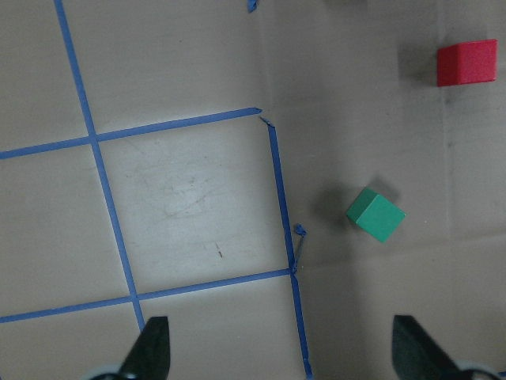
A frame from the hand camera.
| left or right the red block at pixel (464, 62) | Right. |
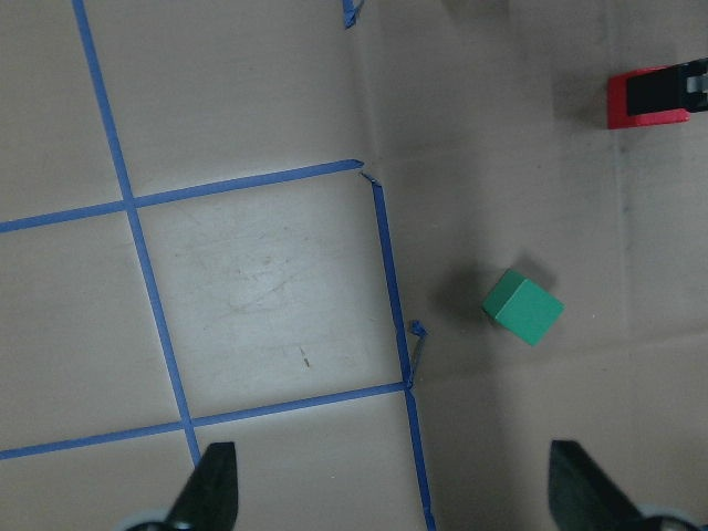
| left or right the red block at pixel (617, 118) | Right. |
